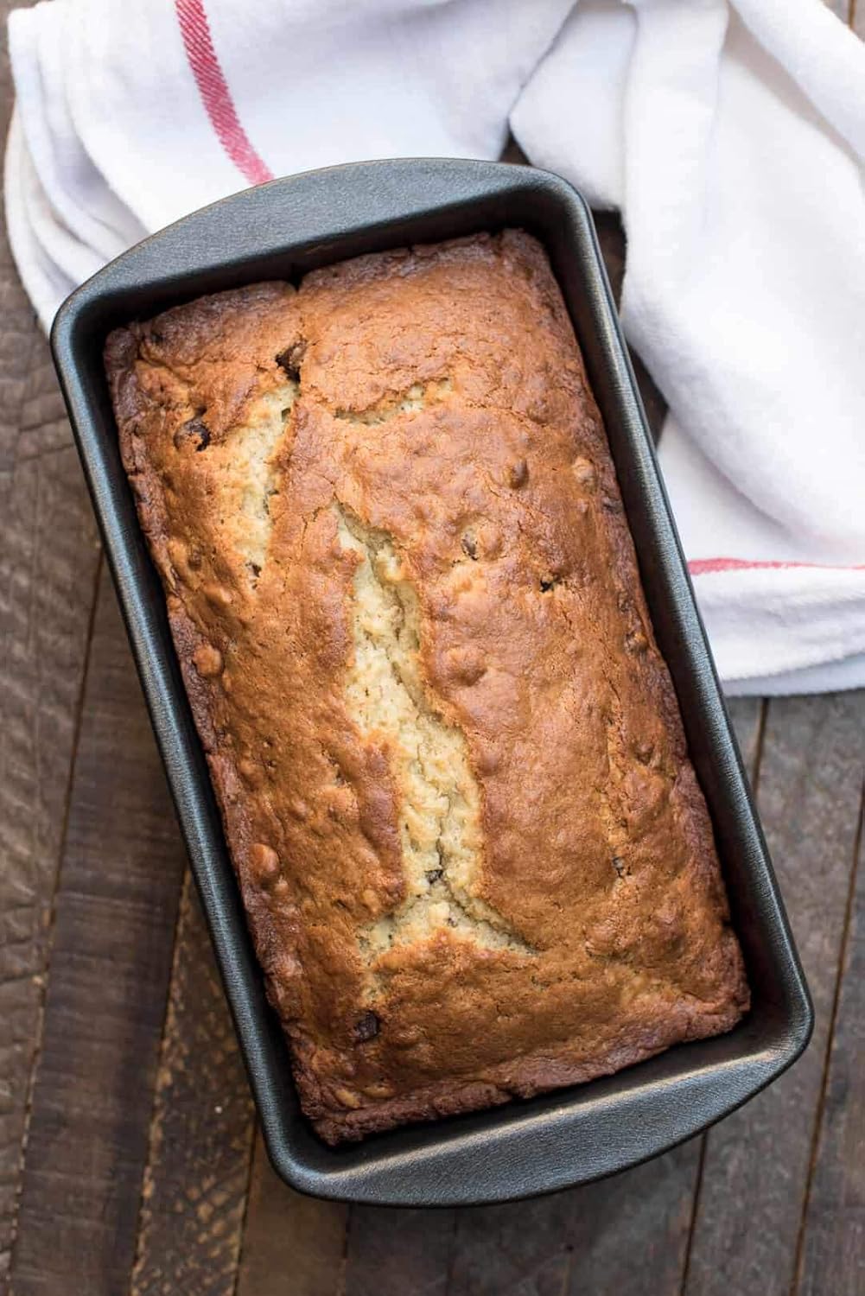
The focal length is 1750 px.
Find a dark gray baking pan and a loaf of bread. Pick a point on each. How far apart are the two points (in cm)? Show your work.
Dark gray baking pan: pixel (760, 922), depth ≈ 45.4 cm
Loaf of bread: pixel (424, 678), depth ≈ 44.3 cm
Offset in the image plane ≈ 10.8 cm
Depth offset = 45.4 - 44.3 = 1.1 cm
Distance = √(offset in the image plane² + depth offset²) = √(10.8² + 1.1²) = 10.9 cm
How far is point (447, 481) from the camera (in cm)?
44.5
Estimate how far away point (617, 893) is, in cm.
45.3
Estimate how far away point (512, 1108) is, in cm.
45.5
